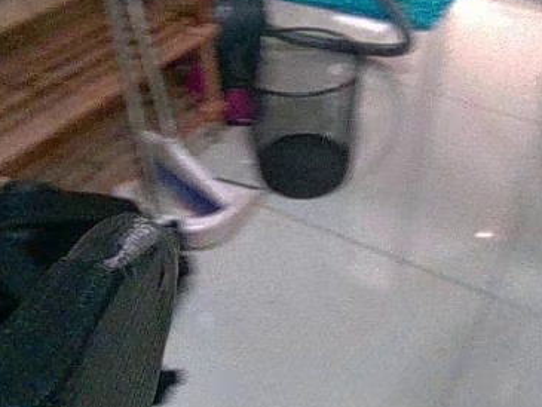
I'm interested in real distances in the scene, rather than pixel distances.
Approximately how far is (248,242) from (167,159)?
20.3cm

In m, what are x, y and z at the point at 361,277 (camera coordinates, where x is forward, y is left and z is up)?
(1.015, -0.154, -0.125)

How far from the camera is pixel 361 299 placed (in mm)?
983

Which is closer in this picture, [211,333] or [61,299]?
[61,299]

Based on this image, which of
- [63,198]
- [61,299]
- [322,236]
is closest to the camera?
[61,299]

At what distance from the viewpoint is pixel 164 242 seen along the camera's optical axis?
94mm

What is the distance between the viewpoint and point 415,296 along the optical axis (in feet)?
3.220

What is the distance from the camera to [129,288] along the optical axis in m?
0.078

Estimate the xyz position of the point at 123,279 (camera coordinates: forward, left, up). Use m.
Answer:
(0.077, 0.018, -0.009)

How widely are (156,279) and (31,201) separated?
0.793 meters

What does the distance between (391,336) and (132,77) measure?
543 millimetres

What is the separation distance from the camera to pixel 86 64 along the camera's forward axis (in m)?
1.048

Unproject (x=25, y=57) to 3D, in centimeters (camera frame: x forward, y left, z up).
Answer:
(104.5, 40.7, 24.5)

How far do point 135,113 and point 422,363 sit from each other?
56.1 centimetres

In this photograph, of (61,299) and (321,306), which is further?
(321,306)

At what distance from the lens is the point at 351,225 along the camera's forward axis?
3.621 ft

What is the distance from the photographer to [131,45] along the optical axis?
86.8cm

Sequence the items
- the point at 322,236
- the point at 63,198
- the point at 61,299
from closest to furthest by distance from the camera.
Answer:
the point at 61,299, the point at 63,198, the point at 322,236

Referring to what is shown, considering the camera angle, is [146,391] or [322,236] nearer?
[146,391]

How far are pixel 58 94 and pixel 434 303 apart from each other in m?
0.697

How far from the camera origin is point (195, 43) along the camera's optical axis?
112.3 cm

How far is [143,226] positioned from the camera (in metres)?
0.093
